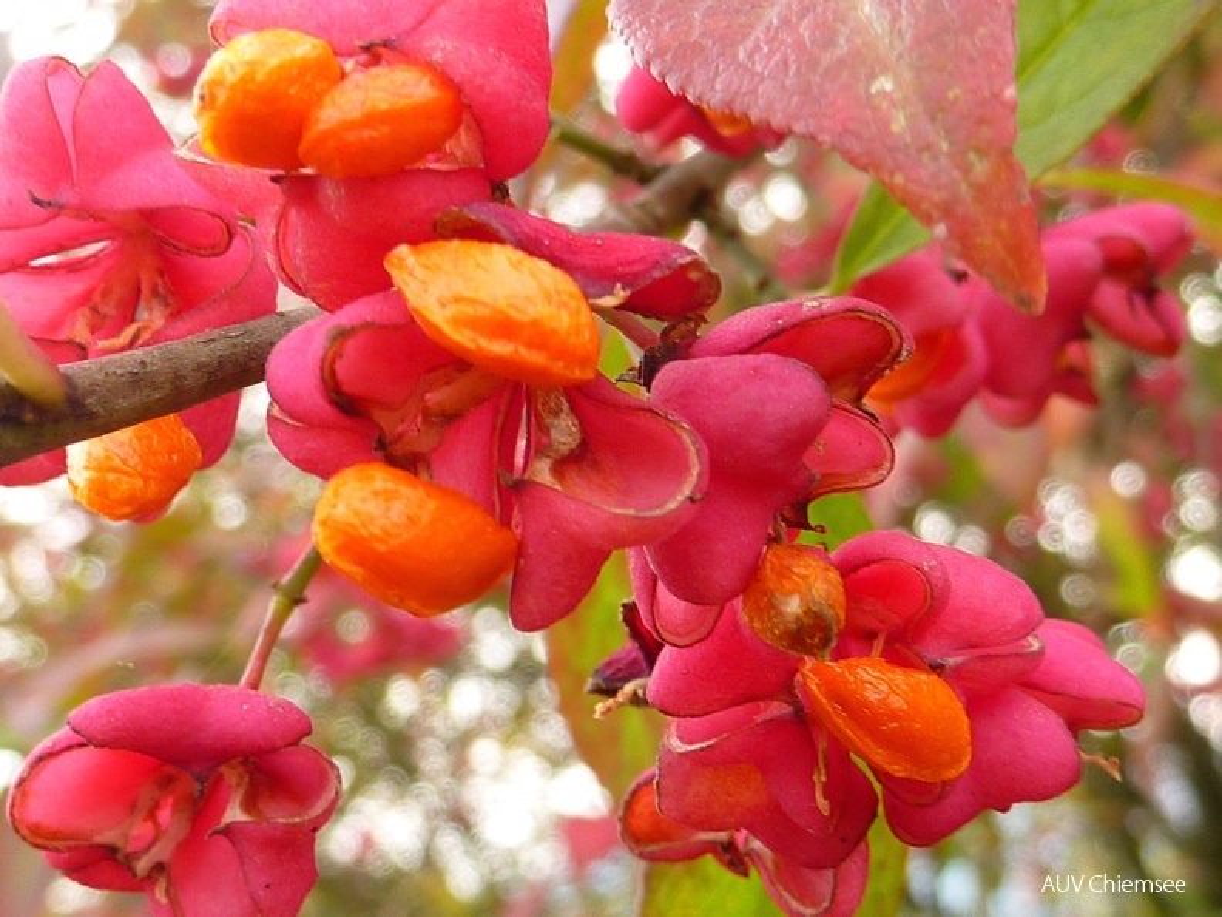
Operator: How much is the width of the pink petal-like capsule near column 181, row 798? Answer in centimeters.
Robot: It measures about 1.3 cm.
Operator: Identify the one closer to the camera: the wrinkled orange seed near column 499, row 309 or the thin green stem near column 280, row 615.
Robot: It looks like the wrinkled orange seed is nearer.
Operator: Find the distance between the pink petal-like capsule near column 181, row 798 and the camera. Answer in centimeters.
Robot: Roughly 7.7 cm from the viewpoint.
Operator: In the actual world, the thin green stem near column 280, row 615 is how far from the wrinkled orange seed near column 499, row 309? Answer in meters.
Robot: I'd say 0.030 m.
